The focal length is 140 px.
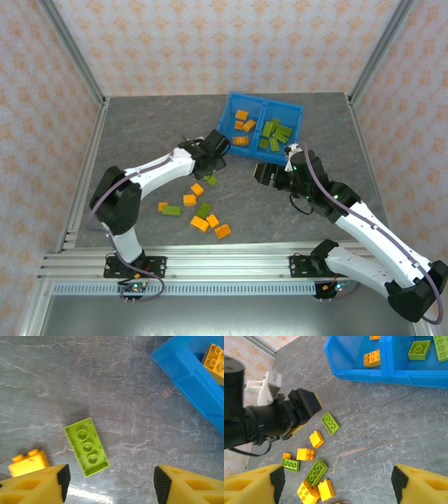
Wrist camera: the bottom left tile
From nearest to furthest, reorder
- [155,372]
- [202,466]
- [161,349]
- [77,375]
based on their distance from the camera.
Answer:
[161,349], [77,375], [155,372], [202,466]

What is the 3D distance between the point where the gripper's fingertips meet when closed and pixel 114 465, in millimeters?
91

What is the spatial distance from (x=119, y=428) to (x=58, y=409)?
0.078m

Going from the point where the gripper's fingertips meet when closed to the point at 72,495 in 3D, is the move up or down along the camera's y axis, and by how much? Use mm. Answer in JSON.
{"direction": "down", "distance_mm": 59}

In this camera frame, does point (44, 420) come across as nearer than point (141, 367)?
Yes

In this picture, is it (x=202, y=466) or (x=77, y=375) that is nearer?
(x=77, y=375)

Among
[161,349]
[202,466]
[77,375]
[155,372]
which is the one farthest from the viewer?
[202,466]

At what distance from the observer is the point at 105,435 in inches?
6.89

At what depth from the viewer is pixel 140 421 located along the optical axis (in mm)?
185

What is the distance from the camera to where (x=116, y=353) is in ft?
0.557

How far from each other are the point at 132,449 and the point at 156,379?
10.0cm

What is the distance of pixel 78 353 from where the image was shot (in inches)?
6.27

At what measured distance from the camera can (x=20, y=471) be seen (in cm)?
14.0

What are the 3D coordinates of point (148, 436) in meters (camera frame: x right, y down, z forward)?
(0.052, 0.021, 0.190)

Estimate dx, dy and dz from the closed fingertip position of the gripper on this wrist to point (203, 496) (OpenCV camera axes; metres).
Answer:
(0.037, -0.003, -0.038)

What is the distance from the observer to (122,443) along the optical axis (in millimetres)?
181

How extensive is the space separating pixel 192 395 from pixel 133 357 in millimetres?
87

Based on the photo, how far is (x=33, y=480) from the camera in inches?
2.74

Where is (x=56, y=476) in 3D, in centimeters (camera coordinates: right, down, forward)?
(-2.9, 3.0, 7.3)

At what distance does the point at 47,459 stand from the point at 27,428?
0.141 ft

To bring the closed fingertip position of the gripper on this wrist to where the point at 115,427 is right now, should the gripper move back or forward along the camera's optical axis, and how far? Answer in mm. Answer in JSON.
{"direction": "forward", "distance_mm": 84}

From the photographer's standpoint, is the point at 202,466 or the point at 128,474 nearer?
the point at 128,474

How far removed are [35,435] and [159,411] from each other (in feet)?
0.526

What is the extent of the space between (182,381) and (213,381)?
0.028 m

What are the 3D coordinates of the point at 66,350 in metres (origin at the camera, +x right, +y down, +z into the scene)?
(-0.050, -0.080, 0.156)

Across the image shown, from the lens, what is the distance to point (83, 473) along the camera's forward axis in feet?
0.521

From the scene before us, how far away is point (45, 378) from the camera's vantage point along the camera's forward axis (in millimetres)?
153
